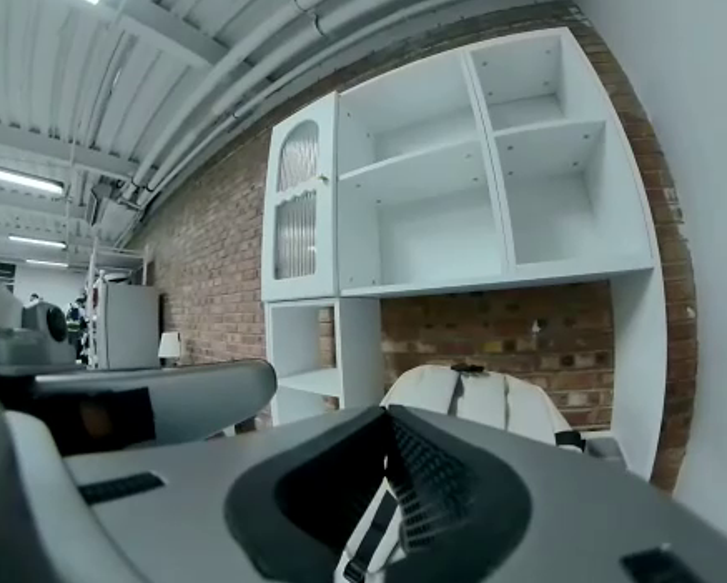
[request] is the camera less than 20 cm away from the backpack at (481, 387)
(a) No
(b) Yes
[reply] (a)
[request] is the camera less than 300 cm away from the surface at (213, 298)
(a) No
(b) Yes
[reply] (b)
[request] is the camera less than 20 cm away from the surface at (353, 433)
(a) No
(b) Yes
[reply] (b)
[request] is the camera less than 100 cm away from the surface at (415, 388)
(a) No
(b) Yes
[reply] (b)
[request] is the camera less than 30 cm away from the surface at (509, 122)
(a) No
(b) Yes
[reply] (a)
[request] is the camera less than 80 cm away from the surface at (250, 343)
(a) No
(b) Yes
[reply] (a)
